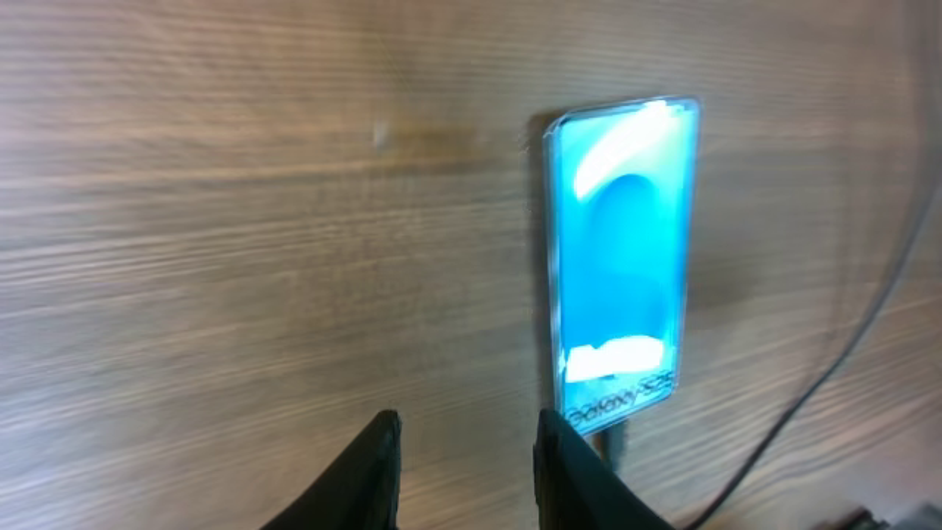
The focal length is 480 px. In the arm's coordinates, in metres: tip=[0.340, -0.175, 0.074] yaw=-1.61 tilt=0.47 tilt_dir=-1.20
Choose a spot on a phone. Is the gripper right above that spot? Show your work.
Phone: at (620, 147)
Going straight down, the gripper lands at: (370, 303)
Error right in the image ≈ 0.097 m
Error up in the image ≈ 0.054 m
Image right, in the arm's axes = (cos(yaw), sin(yaw)) = (cos(-1.61), sin(-1.61)) = (-0.039, -0.999)
Image up, in the arm's axes = (-sin(yaw), cos(yaw)) = (0.999, -0.039)
Move = error right × image right + error up × image up = 0.097 × (-0.039, -0.999) + 0.054 × (0.999, -0.039) = (0.050, -0.099) m
Goal = tip + move = (0.340, -0.175) + (0.050, -0.099) = (0.390, -0.274) m
Distance to move = √(0.050² + (-0.099)²) = 0.111 m
Lined up (within 0.02 m)? 0.111 ≥ 0.02, so no
